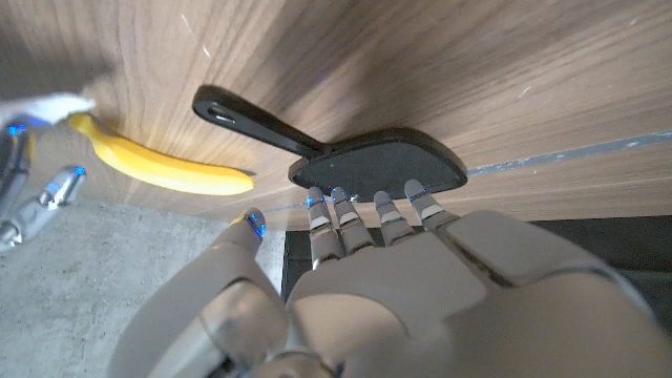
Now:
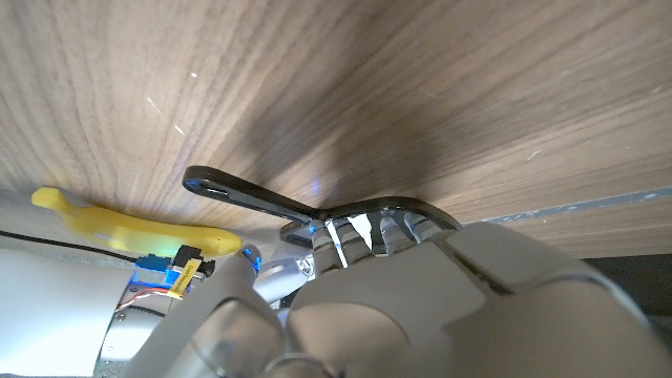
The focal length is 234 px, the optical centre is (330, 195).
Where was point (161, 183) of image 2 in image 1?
[183, 112]
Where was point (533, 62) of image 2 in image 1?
out of view
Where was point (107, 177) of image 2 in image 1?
[135, 104]
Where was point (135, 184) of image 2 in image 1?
[160, 113]
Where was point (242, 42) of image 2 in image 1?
out of view
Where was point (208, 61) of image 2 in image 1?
out of view
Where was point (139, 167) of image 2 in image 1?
[164, 92]
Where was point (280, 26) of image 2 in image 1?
out of view
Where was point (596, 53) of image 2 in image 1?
out of view
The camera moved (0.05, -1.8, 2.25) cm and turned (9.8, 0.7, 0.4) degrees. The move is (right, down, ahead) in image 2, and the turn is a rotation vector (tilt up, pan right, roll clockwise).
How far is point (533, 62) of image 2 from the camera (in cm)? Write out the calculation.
Match in image 1: out of view, so can't triangulate
Depth by eye ~ 6.4 cm
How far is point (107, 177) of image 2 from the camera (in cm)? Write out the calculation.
Match in image 1: (135, 104)
Lens distortion: small, but non-square pixels can throw off triangulation
Depth by eye ~ 14.0 cm
